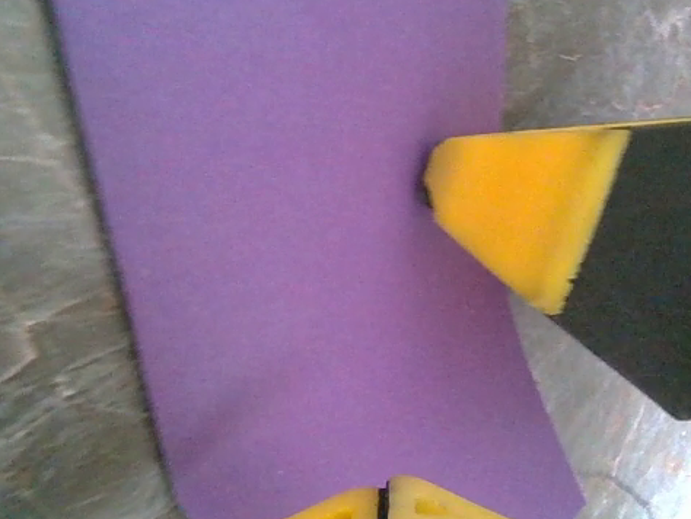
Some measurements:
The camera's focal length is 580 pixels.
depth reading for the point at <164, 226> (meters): 0.09
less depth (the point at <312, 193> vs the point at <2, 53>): point at <2, 53>
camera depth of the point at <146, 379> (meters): 0.09
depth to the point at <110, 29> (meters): 0.08
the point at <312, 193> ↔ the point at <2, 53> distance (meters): 0.05
